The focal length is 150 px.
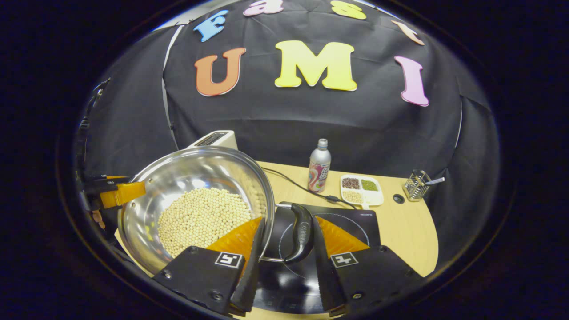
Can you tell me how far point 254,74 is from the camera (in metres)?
0.527

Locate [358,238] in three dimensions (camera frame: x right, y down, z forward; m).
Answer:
(0.172, 0.199, 0.260)

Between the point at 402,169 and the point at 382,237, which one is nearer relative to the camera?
the point at 382,237

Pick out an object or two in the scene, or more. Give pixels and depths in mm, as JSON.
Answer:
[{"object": "black cooktop", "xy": [351, 222], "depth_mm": 306}]

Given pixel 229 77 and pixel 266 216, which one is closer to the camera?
pixel 266 216

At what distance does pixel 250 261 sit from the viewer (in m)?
0.064

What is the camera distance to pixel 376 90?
1.502 feet

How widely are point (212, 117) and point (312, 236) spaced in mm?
745

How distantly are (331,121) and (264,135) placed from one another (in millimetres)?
331

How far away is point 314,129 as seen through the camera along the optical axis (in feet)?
2.084

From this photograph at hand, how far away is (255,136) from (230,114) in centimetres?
18.0

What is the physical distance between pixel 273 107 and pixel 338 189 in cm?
49.1

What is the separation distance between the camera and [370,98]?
1.613ft

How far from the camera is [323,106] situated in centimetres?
57.5

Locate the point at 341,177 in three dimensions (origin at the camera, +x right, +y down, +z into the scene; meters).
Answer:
(0.223, 0.063, 0.547)

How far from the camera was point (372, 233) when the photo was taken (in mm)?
264

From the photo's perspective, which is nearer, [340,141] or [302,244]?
[302,244]

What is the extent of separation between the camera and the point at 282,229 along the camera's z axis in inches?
11.50
